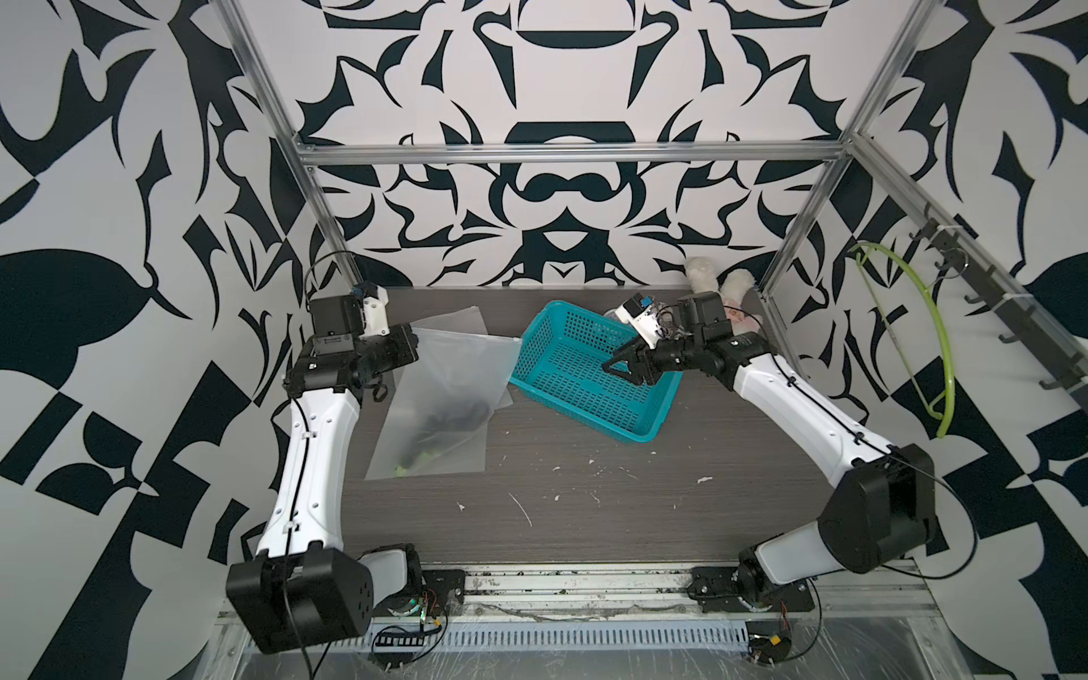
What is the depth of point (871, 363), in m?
0.883
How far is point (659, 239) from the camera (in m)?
1.160
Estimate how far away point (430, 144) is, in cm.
93.7
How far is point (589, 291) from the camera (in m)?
1.254
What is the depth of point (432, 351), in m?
0.821
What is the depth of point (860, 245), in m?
0.910
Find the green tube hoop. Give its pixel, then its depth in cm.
(870, 246), 84.7 cm
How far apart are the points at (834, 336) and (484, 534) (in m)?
0.886
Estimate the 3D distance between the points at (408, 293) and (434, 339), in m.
0.490
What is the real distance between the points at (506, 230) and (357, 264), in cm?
43.4
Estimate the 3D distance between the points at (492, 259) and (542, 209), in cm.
20.8
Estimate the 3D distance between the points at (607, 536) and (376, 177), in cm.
92.2
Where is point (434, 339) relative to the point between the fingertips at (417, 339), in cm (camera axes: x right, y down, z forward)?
2.8, -0.1, 1.6
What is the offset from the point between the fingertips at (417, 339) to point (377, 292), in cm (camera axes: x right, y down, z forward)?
-4.1, -7.8, -7.9
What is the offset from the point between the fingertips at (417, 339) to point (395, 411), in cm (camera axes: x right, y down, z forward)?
-4.6, 13.5, 1.9
